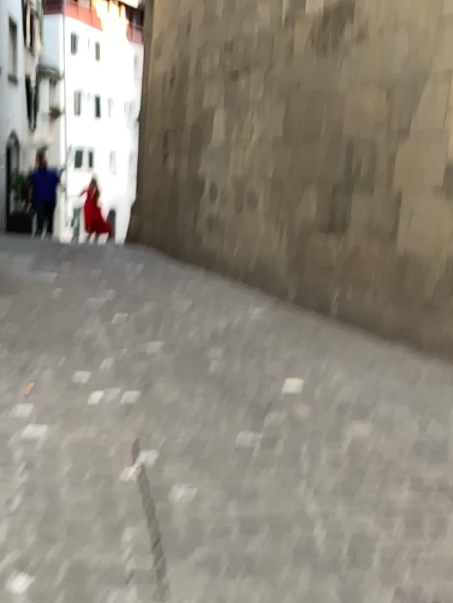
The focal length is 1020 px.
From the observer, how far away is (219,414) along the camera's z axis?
488cm

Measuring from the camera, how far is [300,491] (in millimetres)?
3886

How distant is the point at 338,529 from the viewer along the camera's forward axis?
3.50 meters

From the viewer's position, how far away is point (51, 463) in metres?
4.11

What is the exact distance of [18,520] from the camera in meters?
3.45

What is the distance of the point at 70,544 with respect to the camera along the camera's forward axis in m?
3.29
